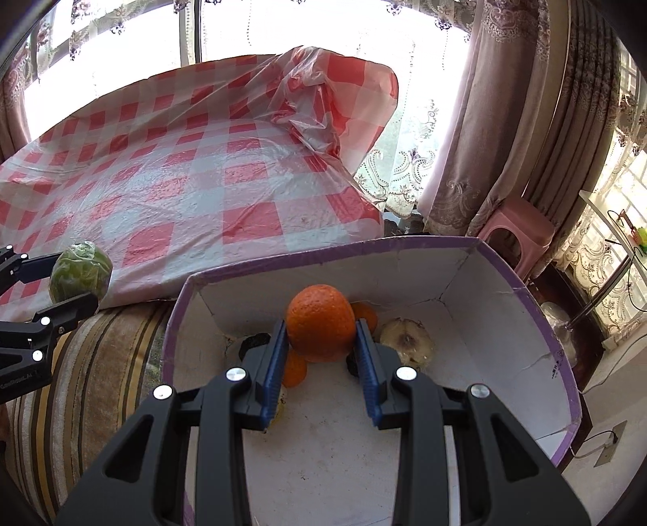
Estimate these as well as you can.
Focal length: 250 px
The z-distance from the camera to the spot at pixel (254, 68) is 0.470 metres.
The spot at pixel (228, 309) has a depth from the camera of 0.222 metres.
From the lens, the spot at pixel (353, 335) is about 0.107 metres away.
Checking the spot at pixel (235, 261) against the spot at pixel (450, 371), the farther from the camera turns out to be the spot at pixel (450, 371).
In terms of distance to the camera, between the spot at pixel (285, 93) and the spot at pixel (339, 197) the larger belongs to the spot at pixel (285, 93).
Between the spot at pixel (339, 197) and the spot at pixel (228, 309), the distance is 0.165 metres.
